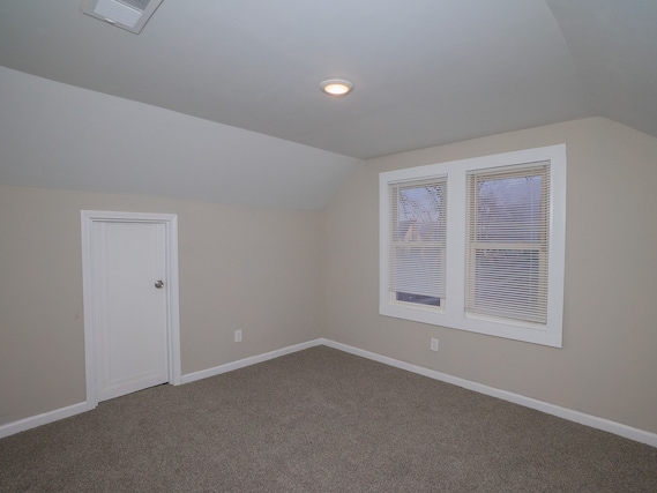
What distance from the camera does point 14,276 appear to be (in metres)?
2.76

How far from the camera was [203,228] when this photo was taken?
3.81 m

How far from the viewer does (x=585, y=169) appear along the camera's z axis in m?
2.72

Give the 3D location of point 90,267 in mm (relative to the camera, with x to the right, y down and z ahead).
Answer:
(-1988, 174, 3108)

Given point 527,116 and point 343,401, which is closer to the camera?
point 527,116

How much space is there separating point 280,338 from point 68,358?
213 cm

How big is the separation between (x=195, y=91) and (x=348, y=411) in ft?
8.75

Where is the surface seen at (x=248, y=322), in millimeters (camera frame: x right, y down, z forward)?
(-910, 875, 4193)

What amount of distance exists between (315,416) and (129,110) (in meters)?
2.69

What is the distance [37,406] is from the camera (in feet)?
9.45

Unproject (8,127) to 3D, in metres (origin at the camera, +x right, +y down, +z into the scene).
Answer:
(-2.01, -0.75, 2.36)

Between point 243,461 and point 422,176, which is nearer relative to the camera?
point 243,461

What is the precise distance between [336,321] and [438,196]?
2085 millimetres

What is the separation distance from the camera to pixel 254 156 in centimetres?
351

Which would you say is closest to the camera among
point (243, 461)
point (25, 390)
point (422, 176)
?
point (243, 461)

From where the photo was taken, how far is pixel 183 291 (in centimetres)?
367

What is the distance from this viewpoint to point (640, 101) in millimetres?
1920

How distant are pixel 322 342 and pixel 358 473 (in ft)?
8.75

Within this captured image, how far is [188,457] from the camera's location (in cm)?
244

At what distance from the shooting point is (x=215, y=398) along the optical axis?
330 cm

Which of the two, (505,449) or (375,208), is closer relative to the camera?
(505,449)

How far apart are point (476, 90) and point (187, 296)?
3.14 meters

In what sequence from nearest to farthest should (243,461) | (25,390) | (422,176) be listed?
(243,461)
(25,390)
(422,176)
